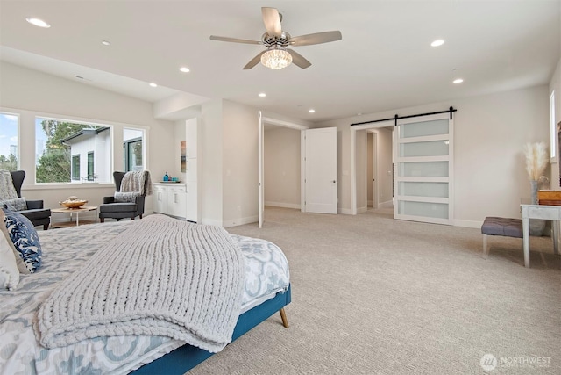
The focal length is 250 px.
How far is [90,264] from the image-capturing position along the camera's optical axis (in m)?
1.22

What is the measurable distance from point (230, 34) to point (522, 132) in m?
5.24

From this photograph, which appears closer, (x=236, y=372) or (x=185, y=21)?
(x=236, y=372)

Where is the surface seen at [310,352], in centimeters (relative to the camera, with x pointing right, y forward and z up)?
(18, 155, -100)

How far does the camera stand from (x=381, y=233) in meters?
4.66

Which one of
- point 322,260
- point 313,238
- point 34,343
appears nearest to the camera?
point 34,343

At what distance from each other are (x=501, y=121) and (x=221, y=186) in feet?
18.1

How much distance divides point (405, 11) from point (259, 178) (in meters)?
3.68

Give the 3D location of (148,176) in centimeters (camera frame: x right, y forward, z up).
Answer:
(-287, 555, 25)

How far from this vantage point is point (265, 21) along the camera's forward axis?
7.23ft

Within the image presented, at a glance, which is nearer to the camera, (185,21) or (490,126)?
(185,21)

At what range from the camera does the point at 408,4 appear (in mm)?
2299

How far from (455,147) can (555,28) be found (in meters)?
2.80

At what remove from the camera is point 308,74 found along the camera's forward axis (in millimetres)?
3877

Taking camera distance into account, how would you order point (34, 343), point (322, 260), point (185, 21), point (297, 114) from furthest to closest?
point (297, 114)
point (322, 260)
point (185, 21)
point (34, 343)

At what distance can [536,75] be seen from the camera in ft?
12.9

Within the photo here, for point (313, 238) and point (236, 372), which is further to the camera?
point (313, 238)

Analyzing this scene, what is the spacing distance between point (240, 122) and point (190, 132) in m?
1.14

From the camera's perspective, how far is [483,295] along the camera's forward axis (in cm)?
224

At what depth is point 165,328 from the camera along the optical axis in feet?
3.33

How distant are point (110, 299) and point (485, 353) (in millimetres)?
2030

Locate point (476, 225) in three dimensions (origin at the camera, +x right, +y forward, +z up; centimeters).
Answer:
(389, 505, -75)

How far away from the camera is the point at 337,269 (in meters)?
2.89
